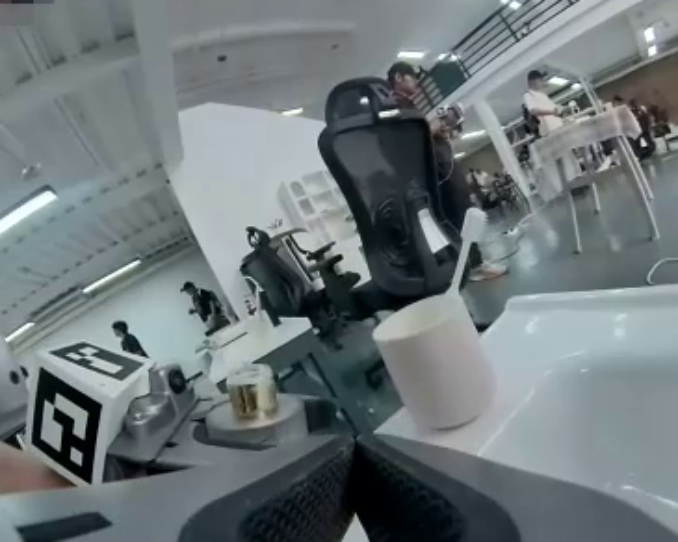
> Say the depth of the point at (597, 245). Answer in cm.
Around 135.9 cm.
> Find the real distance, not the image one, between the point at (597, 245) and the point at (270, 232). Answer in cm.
Around 266.8 cm.
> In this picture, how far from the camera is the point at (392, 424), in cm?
Around 24.7 cm.
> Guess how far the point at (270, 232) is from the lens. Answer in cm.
Around 271.8 cm.
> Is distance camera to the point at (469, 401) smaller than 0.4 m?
Yes.
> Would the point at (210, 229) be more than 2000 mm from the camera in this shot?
Yes.
